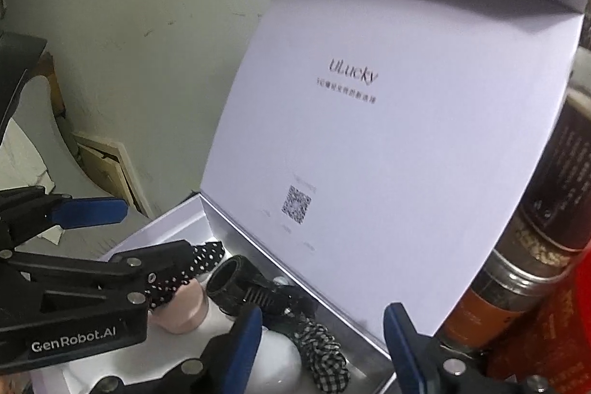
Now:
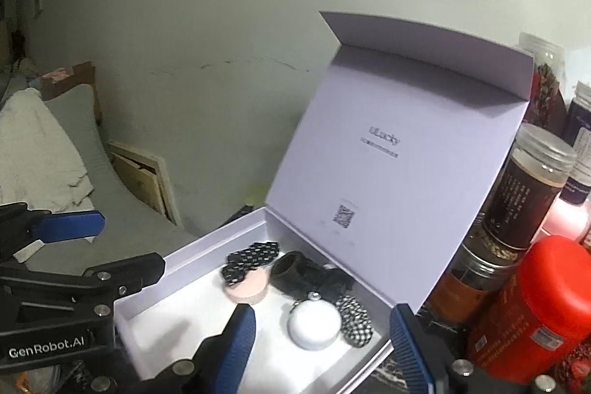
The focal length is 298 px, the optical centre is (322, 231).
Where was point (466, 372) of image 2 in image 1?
on the gripper
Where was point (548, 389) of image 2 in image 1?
on the gripper
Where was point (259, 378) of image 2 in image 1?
out of view
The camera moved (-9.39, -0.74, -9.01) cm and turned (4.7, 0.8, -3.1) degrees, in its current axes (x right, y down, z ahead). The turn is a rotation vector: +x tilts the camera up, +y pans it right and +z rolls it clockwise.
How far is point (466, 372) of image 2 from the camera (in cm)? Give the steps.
Same point in image 1: it moves with the camera, so can't triangulate
Depth by eye ≈ 7.0 cm
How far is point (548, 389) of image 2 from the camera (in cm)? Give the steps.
Same point in image 1: it moves with the camera, so can't triangulate
Depth by eye ≈ 5.7 cm
